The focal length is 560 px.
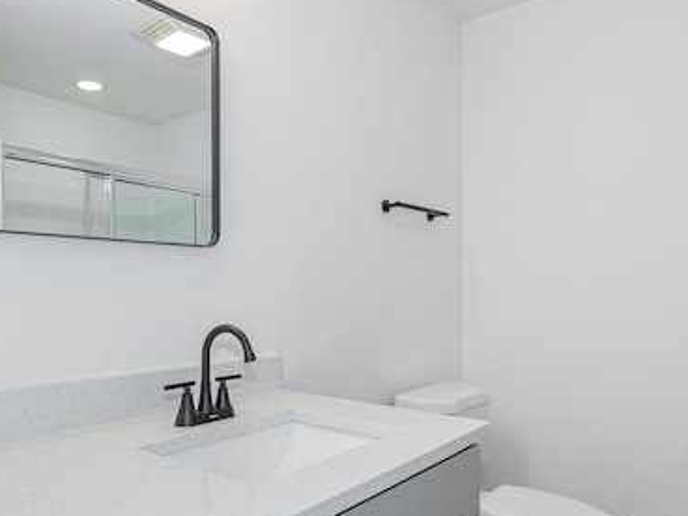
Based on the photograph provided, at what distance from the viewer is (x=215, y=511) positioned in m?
0.71

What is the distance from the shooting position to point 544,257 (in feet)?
7.92

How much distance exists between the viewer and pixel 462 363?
257cm

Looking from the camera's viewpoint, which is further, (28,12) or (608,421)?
(608,421)

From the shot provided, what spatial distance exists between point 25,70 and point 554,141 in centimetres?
200

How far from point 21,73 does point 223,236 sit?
576 mm

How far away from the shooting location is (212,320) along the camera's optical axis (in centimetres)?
141

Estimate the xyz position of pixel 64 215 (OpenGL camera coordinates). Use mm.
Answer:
(-581, 86, -1132)

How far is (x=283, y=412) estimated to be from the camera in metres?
1.32

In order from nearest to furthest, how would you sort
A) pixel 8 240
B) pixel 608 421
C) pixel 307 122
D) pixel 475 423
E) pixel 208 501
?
1. pixel 208 501
2. pixel 8 240
3. pixel 475 423
4. pixel 307 122
5. pixel 608 421

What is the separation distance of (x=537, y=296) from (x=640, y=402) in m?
0.55

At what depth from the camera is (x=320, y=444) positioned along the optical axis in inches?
50.4

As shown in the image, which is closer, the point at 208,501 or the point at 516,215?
the point at 208,501

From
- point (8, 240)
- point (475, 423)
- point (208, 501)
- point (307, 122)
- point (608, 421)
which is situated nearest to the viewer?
point (208, 501)

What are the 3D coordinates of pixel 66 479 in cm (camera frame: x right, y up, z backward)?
(-43, -34, -80)

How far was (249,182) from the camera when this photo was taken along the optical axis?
5.08 feet

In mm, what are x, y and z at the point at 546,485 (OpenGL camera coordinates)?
(835, -948, -2329)

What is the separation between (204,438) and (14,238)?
0.55 m

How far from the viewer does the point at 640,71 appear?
2.26 m

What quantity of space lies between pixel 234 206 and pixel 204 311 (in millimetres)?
296

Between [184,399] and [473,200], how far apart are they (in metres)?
1.80

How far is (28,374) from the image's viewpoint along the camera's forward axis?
41.1 inches
